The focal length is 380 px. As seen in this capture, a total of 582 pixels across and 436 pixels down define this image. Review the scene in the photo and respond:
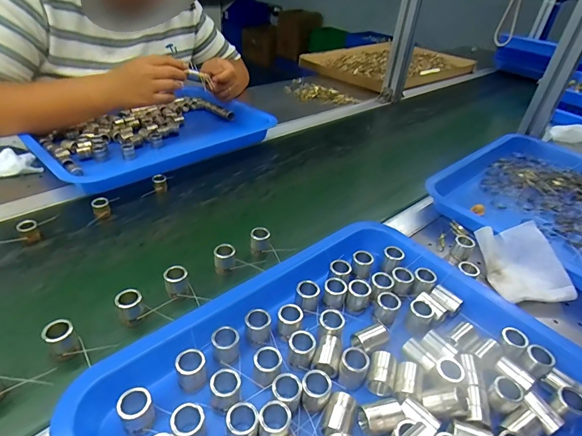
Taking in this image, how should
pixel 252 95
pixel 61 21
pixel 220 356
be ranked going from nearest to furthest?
pixel 220 356 → pixel 61 21 → pixel 252 95

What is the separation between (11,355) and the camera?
33.4 cm

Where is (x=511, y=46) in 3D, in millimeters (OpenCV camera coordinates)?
(734, -570, 1246)

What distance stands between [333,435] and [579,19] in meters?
0.756

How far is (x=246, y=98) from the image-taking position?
2.883ft

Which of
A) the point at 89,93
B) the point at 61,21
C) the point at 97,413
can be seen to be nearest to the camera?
the point at 97,413

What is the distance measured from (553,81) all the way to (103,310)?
0.841 m

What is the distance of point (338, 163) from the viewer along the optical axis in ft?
2.255

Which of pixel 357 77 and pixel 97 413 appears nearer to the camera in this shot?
pixel 97 413

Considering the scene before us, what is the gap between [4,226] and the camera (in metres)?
0.464

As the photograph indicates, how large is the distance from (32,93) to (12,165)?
11.2cm

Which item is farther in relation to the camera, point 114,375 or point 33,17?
point 33,17

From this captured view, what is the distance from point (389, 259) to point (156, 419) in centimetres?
28.0

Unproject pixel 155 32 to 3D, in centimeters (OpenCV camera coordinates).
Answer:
(-28.3, -38.7, 78.3)

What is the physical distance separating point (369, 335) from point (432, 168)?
2.037 feet

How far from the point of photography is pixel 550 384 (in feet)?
1.106

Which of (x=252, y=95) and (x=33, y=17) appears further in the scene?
(x=252, y=95)

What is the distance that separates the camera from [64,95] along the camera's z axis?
0.571 meters

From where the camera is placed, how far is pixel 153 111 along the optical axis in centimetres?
74.0

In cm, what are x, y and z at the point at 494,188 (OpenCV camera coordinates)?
(33.8, -4.9, 62.3)

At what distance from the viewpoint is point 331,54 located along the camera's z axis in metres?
1.257

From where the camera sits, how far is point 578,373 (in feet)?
1.096

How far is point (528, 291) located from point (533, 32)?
5.022 feet
